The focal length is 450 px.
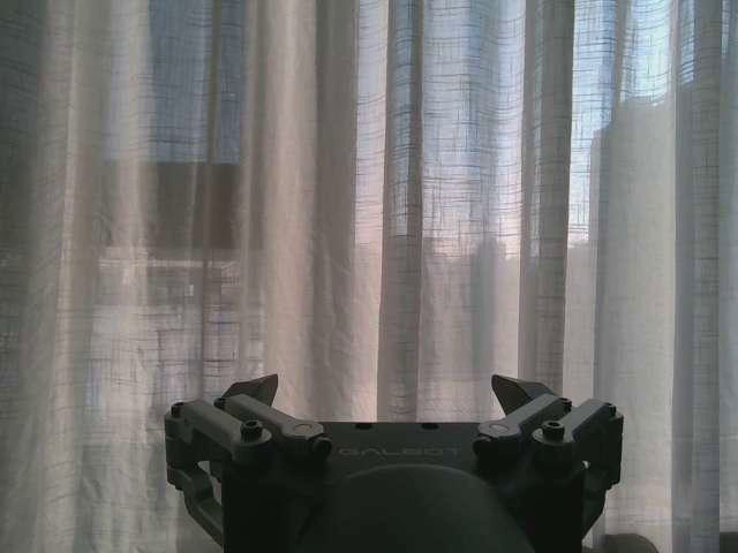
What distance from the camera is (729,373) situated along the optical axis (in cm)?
56.0

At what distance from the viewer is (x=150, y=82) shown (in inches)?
20.04

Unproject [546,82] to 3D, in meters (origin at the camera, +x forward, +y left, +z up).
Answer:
(0.551, -0.224, 0.243)

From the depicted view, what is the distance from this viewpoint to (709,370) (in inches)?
21.91

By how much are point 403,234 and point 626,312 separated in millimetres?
310

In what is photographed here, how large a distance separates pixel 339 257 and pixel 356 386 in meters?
0.162

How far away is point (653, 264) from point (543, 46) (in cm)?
30.8

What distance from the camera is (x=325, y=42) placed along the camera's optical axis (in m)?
0.537

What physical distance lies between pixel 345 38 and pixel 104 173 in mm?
323

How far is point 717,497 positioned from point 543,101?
0.549 meters

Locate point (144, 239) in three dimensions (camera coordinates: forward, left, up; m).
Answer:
(0.516, 0.254, 0.046)

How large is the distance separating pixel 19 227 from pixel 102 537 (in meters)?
0.365

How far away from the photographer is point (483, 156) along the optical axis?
1.836 ft

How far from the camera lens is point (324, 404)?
1.832ft

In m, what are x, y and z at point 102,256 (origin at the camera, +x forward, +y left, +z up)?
(0.512, 0.301, 0.026)

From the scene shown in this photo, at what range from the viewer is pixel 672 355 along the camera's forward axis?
0.564m

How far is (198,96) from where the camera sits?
515mm

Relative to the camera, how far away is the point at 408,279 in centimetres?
54.8
